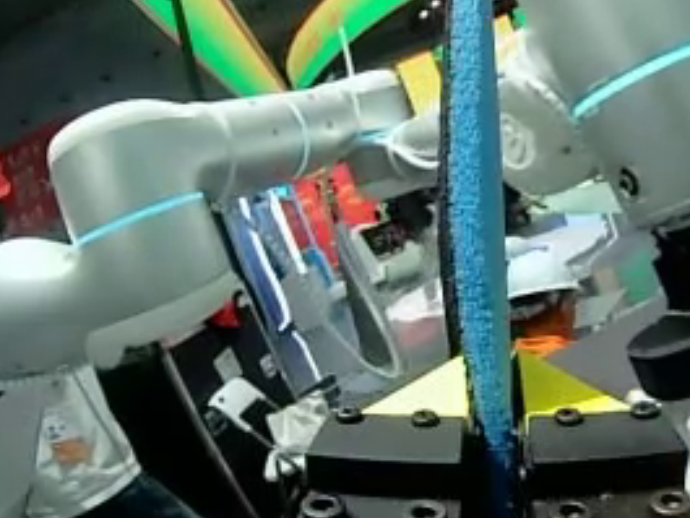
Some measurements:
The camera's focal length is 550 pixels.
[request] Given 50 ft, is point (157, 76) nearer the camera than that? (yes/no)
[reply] yes
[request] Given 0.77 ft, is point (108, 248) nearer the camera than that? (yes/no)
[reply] no
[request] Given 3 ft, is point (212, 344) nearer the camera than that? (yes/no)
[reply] no
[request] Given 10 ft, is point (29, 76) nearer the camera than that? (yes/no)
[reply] no
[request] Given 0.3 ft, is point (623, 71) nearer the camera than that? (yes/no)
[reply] no
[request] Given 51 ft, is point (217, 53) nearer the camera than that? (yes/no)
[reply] yes
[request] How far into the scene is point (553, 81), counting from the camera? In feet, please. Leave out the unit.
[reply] 0.9
